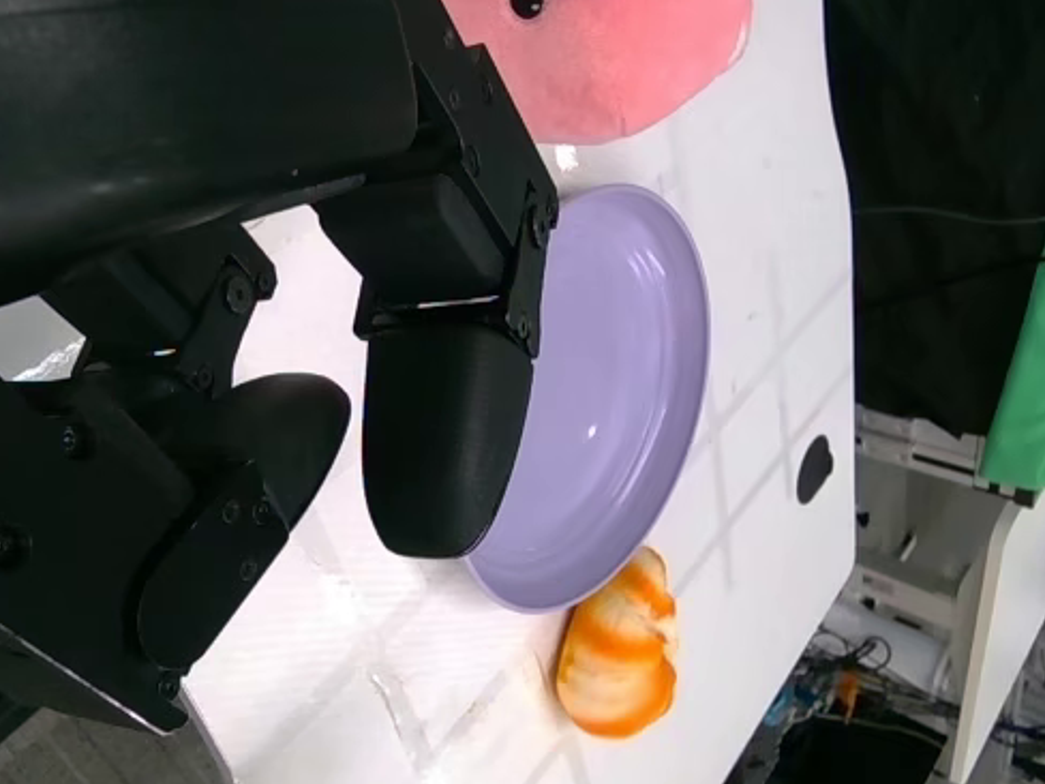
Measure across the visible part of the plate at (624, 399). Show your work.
True size ~ 20.6 cm
Edge pixels: (549, 610), (660, 198)
Size in the image = sqrt((660 - 549)**2 + (610 - 198)**2) = 427 px
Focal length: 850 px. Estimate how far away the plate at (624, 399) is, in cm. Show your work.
Depth = focal length * true size / size in the image = 850 * 20.6 / 427 = 41.0 cm
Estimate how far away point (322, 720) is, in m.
0.349
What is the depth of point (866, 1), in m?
0.768
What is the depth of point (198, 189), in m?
0.068
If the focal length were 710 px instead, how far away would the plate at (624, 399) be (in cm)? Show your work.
Depth = focal length * true size / size in the image = 710 * 20.6 / 427 = 34.3 cm
